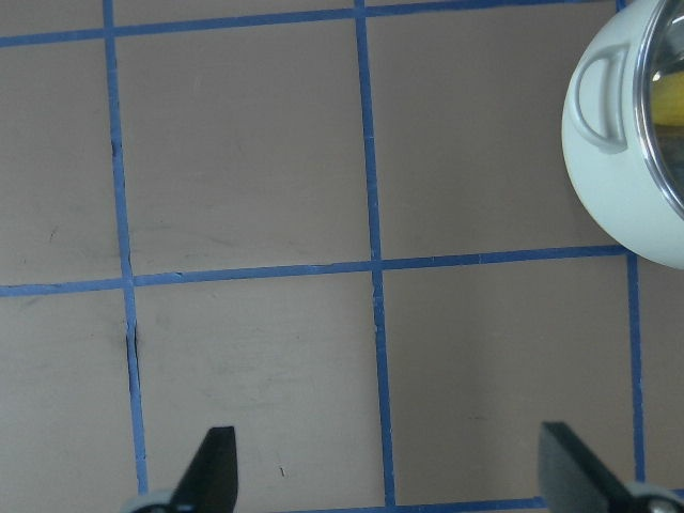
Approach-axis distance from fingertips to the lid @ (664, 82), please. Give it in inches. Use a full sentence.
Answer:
In the pointing direction, the distance still to close between the jaws and the lid @ (664, 82) is 9.4in.
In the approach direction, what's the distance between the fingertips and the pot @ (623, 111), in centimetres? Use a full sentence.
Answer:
The pot @ (623, 111) lies ahead of the gripper tips, along the gripper axis, by 19.2cm.
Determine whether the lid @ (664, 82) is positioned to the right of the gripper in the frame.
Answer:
yes
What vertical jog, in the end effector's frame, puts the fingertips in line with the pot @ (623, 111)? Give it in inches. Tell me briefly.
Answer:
The gripper should go 5.5in up.
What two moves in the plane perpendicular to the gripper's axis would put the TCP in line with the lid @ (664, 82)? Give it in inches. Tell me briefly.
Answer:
It's 9.3in right and 6.7in up in the gripper's frame.
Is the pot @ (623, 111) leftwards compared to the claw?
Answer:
no
